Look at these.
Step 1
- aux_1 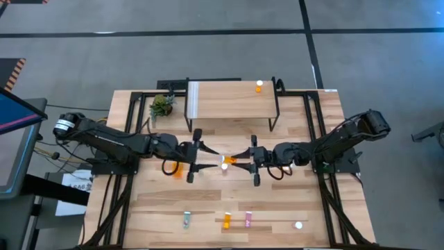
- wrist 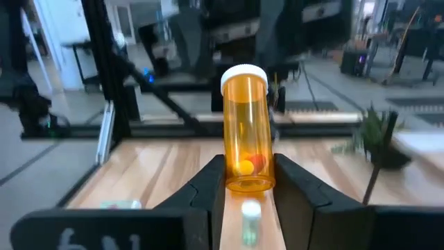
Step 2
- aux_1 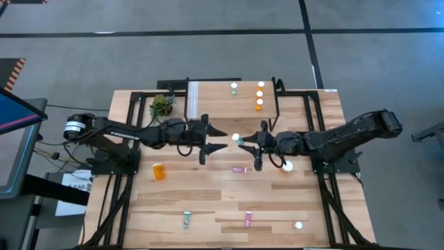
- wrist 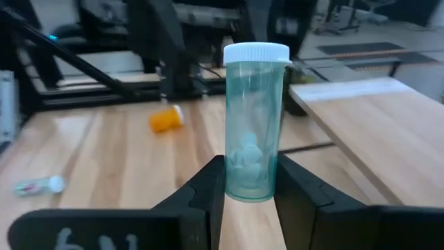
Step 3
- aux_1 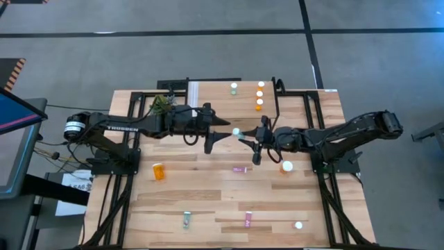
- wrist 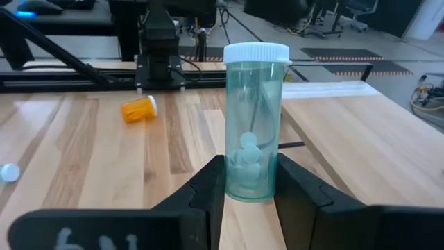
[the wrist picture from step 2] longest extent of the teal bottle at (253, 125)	0.066 metres.
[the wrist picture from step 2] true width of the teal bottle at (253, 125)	0.024 metres.
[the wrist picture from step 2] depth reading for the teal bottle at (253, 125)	0.094 metres.
